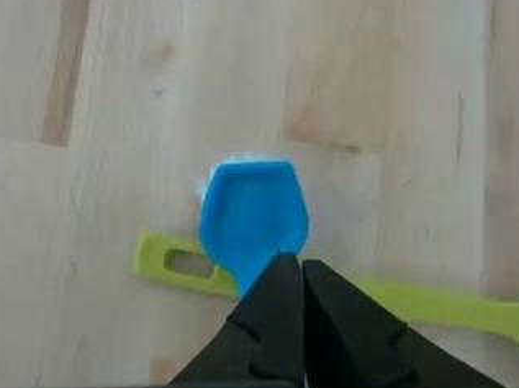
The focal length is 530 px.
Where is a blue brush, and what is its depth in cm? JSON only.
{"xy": [252, 218], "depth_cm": 18.8}
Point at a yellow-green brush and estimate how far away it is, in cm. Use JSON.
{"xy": [449, 310], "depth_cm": 21.2}
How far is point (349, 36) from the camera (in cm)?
23.6
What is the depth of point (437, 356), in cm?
6.7
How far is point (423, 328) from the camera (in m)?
0.219
